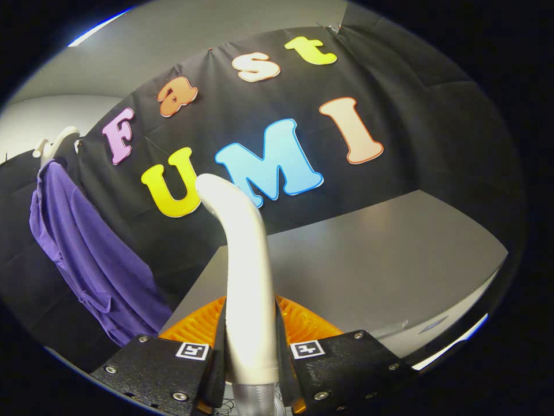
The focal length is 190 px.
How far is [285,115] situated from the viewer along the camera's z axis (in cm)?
48.8

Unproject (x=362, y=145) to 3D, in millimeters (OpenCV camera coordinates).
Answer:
(261, -212, 501)

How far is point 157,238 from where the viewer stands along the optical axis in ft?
2.046

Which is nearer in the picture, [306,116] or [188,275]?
[306,116]

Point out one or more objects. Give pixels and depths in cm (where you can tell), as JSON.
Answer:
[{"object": "steamer", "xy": [243, 271], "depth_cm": 11.7}, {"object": "purple shirt", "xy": [87, 253]}, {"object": "grey table", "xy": [375, 260]}, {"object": "black cloth wall", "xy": [422, 145]}, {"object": "white hanger", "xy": [56, 145]}]

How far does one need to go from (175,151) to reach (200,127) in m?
0.125

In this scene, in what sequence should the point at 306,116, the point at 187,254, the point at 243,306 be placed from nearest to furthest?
the point at 243,306 < the point at 306,116 < the point at 187,254

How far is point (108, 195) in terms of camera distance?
0.592m

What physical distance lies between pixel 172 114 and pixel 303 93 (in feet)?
1.421

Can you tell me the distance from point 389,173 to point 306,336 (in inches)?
23.31

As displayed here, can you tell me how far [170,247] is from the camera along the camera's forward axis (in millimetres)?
629

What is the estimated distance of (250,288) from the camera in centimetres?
10.7

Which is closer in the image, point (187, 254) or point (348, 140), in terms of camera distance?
point (348, 140)

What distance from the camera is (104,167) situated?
0.556 metres

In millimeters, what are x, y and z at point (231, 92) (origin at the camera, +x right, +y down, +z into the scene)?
(-124, -416, 471)

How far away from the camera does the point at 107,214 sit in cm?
62.0

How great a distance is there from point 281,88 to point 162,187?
1.785ft
